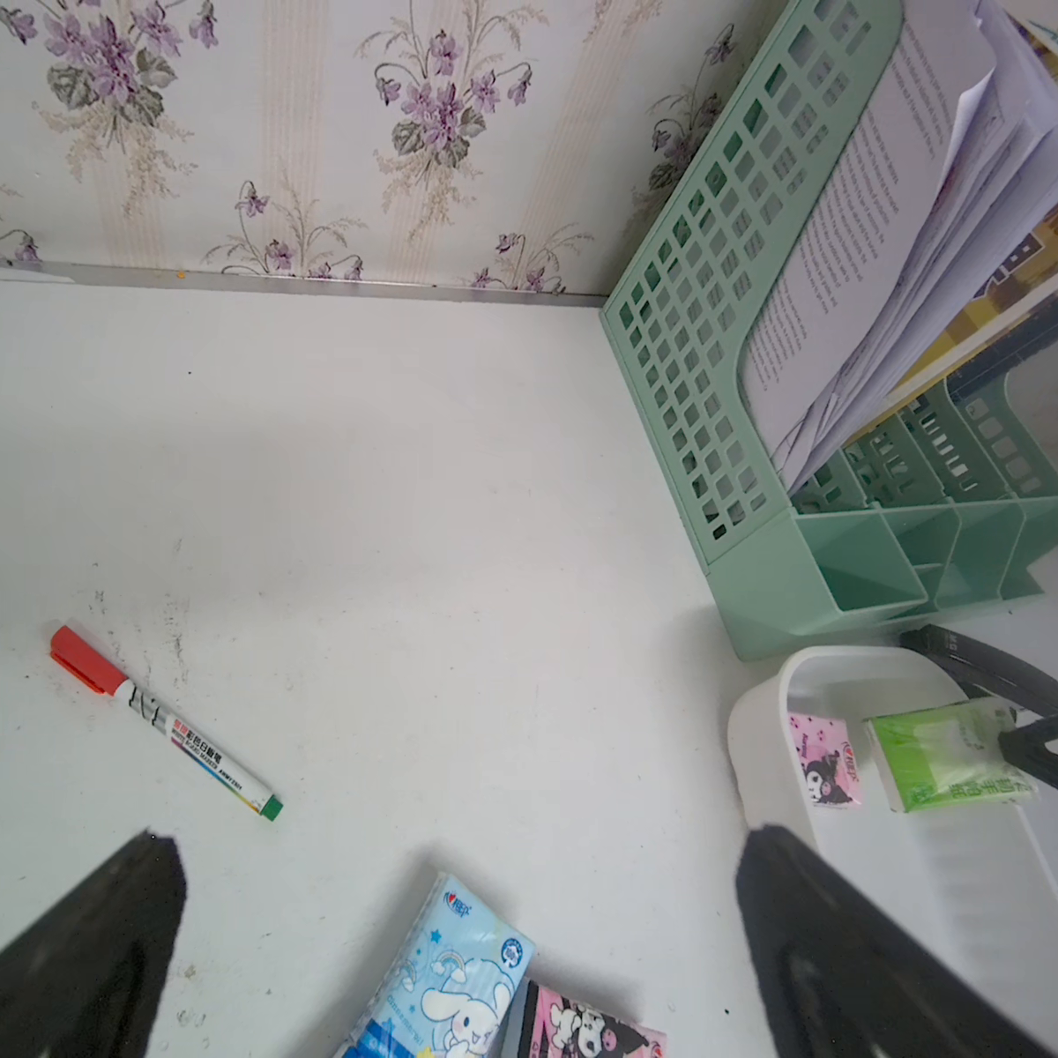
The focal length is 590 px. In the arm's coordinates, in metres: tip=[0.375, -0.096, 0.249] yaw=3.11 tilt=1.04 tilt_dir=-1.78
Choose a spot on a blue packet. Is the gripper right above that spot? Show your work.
Blue packet: pixel (454, 979)
Spot straight below the gripper: (320, 892)
Error right in the picture ≈ 0.061 m
Error up in the picture ≈ -0.032 m
Picture right, in the arm's axes = (cos(yaw), sin(yaw)) = (cos(3.11), sin(3.11)) = (-1.000, 0.032)
Picture up, in the arm's axes = (-sin(yaw), cos(yaw)) = (-0.032, -1.000)
Move = error right × picture right + error up × picture up = 0.061 × (-1.000, 0.032) + (-0.032) × (-0.032, -1.000) = (-0.060, 0.034) m
Target = tip + move = (0.375, -0.096) + (-0.060, 0.034) = (0.315, -0.062) m
Length of the move = √((-0.060)² + 0.034²) = 0.069 m
Lined up (within 0.02 m)? 0.069 ≥ 0.02, so no
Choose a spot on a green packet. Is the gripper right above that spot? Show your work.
Green packet: pixel (942, 755)
Spot straight below the gripper: (320, 892)
Error right in the picture ≈ 0.352 m
Error up in the picture ≈ 0.066 m
Picture right, in the arm's axes = (cos(yaw), sin(yaw)) = (cos(3.11), sin(3.11)) = (-1.000, 0.032)
Picture up, in the arm's axes = (-sin(yaw), cos(yaw)) = (-0.032, -1.000)
Move = error right × picture right + error up × picture up = 0.352 × (-1.000, 0.032) + 0.066 × (-0.032, -1.000) = (-0.354, -0.055) m
Target = tip + move = (0.375, -0.096) + (-0.354, -0.055) = (0.021, -0.151) m
Length of the move = √((-0.354)² + (-0.055)²) = 0.358 m
Lined up (within 0.02 m)? 0.358 ≥ 0.02, so no
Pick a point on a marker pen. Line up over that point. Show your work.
Marker pen: pixel (84, 663)
Spot straight below the gripper: (320, 892)
Error right in the picture ≈ -0.130 m
Error up in the picture ≈ 0.093 m
Picture right, in the arm's axes = (cos(yaw), sin(yaw)) = (cos(3.11), sin(3.11)) = (-1.000, 0.032)
Picture up, in the arm's axes = (-sin(yaw), cos(yaw)) = (-0.032, -1.000)
Move = error right × picture right + error up × picture up = -0.130 × (-1.000, 0.032) + 0.093 × (-0.032, -1.000) = (0.127, -0.097) m
Target = tip + move = (0.375, -0.096) + (0.127, -0.097) = (0.502, -0.193) m
Length of the move = √(0.127² + (-0.097)²) = 0.160 m
Lined up already (within 0.02 m)? 0.160 ≥ 0.02, so no
